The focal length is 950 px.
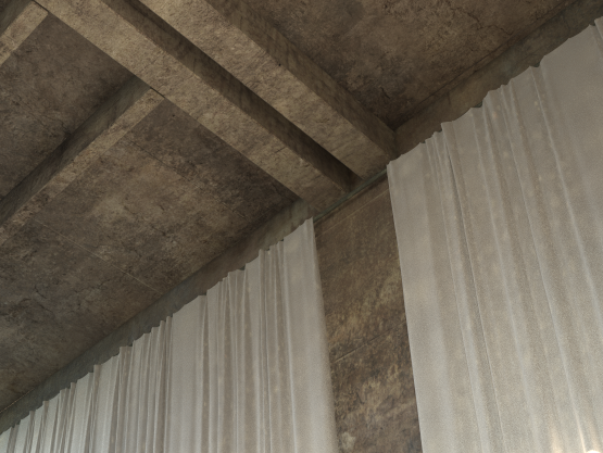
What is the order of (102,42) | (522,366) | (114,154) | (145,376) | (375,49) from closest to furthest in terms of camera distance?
(522,366)
(102,42)
(375,49)
(114,154)
(145,376)

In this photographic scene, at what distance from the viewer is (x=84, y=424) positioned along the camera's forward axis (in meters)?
12.4

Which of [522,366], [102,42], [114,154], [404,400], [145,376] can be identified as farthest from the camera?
[145,376]

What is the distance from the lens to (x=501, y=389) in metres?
7.81

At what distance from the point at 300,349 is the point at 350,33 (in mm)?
3290

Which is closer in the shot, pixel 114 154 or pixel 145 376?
pixel 114 154

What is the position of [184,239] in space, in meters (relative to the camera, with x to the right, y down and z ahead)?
(-1.50, 0.17, 12.20)

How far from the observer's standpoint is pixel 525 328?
7924mm

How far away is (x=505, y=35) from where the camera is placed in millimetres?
10243

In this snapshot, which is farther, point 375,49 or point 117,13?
point 375,49

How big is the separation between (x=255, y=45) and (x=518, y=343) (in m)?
3.88

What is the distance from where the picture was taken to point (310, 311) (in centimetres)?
1019

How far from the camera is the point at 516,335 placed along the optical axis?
7.97m

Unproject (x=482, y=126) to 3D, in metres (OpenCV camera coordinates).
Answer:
(1.79, -0.97, 9.75)

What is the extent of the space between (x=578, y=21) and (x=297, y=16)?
9.06 ft

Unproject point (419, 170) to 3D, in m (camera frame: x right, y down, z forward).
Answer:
(1.22, -0.57, 10.07)

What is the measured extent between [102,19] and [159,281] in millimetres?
4433

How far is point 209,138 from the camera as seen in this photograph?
36.2 feet

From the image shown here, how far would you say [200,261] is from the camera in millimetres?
12508

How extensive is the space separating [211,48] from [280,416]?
146 inches

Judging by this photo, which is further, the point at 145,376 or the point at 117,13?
the point at 145,376

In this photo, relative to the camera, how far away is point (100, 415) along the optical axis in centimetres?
1224

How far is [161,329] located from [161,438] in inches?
64.6
